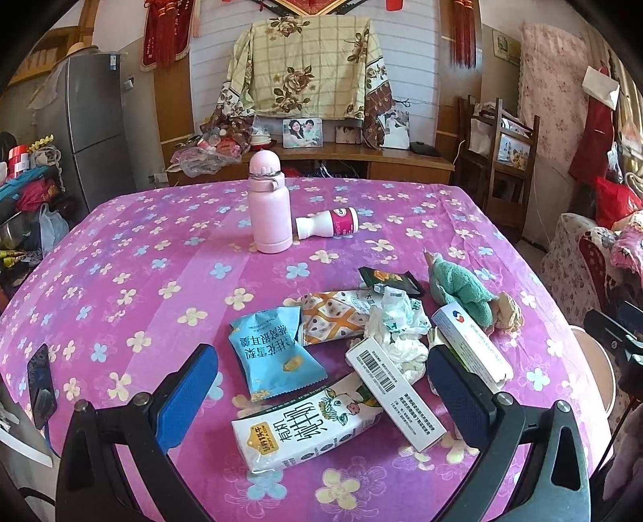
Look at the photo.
The estimated depth of the surface at [263, 249] from the camera is 16.0 inches.
Compared with the surface at [390, 471], the surface at [389, 90] is farther from the lens by 39.1 inches.
Seen from the camera, the surface at [225, 322] lies at a depth of 11.6 inches.
